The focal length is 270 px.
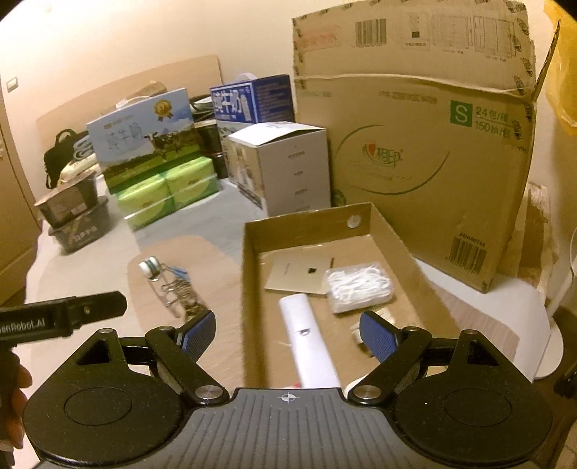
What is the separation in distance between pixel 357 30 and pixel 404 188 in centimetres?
24.7

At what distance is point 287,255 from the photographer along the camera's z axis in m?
0.437

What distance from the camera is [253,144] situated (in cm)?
38.3

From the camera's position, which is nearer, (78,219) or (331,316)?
(331,316)

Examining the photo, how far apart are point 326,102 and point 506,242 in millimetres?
346

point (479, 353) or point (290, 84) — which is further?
point (290, 84)

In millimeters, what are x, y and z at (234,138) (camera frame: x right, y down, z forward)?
(-94, -197, 441)

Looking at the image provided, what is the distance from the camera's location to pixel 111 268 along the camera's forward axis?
0.484m

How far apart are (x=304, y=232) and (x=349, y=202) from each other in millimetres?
105

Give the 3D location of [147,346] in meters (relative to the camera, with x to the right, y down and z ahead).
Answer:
(-0.048, 0.033, 0.080)

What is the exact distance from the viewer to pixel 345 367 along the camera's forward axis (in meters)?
0.278

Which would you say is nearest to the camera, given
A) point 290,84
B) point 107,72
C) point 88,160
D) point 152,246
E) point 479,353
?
point 479,353

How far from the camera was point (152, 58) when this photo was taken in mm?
1278

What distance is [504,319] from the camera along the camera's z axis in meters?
0.274

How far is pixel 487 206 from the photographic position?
0.860 feet

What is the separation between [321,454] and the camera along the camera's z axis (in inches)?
1.54

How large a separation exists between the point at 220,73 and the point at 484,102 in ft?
6.301
